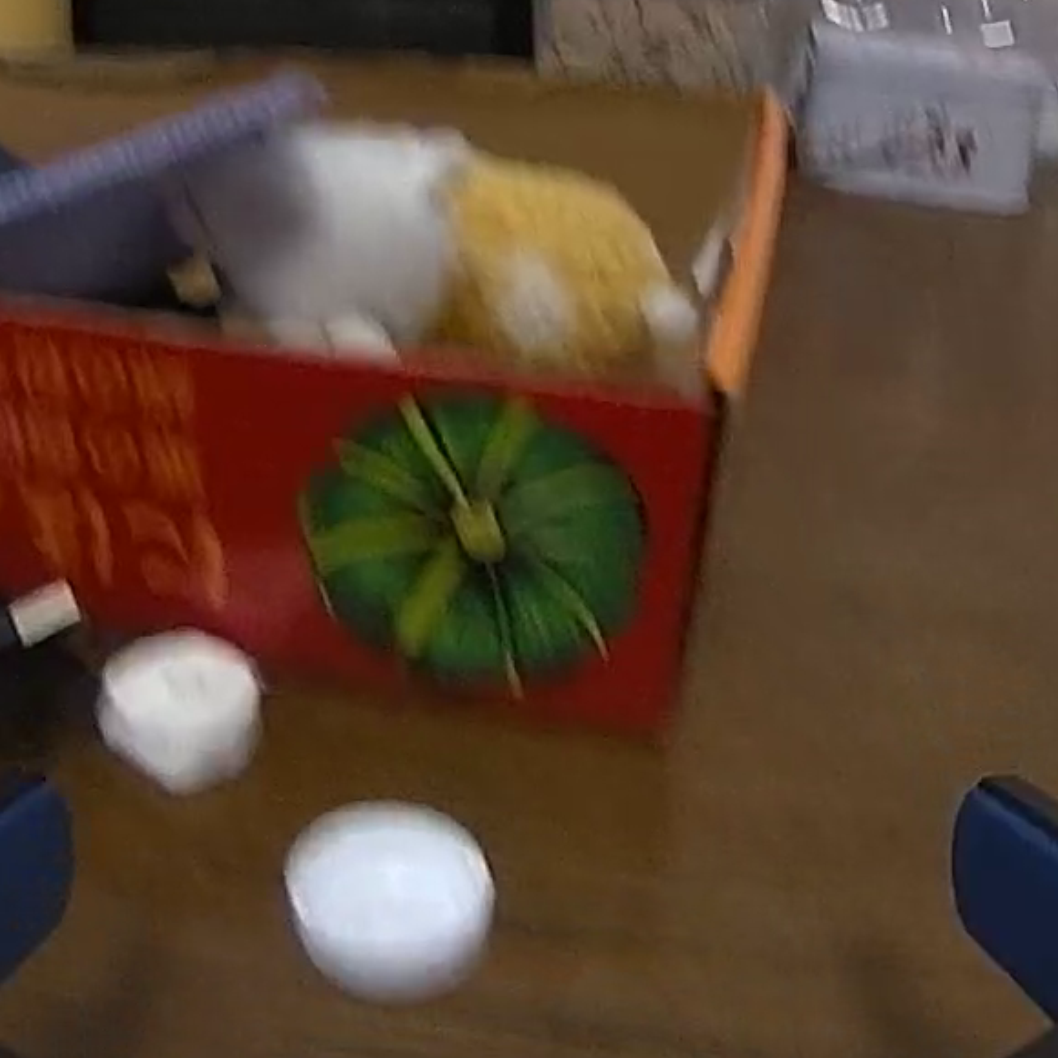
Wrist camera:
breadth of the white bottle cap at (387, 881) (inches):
1.2
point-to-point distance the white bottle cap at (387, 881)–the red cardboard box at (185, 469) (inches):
3.2
